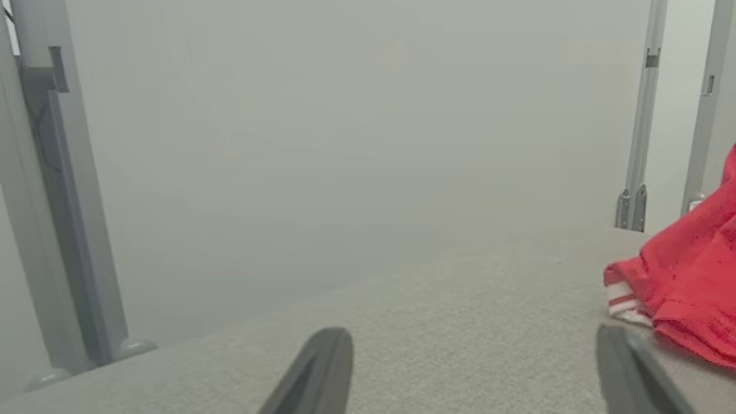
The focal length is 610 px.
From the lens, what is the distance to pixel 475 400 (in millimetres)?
259

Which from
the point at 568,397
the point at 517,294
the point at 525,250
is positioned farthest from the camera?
the point at 525,250

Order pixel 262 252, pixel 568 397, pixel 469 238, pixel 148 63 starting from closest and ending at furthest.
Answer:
pixel 568 397 < pixel 148 63 < pixel 262 252 < pixel 469 238

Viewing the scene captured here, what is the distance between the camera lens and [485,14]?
0.815m

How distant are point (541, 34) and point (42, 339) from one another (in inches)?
28.12

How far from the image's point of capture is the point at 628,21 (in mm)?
1019

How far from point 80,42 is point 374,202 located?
1.110 ft

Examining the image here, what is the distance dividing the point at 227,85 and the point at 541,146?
1.667ft

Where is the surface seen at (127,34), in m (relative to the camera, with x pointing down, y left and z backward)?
(-0.138, 0.193, -0.568)

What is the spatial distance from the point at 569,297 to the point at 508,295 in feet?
0.132

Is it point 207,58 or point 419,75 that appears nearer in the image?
point 207,58

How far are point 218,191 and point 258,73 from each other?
4.74 inches

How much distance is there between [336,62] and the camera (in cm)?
69.6

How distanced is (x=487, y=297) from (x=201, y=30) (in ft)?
1.228

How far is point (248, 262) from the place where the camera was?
67.7cm

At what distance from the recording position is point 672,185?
3.583 feet

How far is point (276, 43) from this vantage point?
0.649 meters

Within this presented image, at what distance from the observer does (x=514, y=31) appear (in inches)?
33.64

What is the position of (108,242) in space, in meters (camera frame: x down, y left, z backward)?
(0.034, 0.226, -0.589)

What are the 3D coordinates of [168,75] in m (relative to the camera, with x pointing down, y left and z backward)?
(-0.111, 0.170, -0.595)

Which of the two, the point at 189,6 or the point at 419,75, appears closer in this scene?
the point at 189,6

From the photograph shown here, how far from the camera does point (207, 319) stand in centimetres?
66.0

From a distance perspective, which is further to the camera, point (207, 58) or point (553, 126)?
point (553, 126)
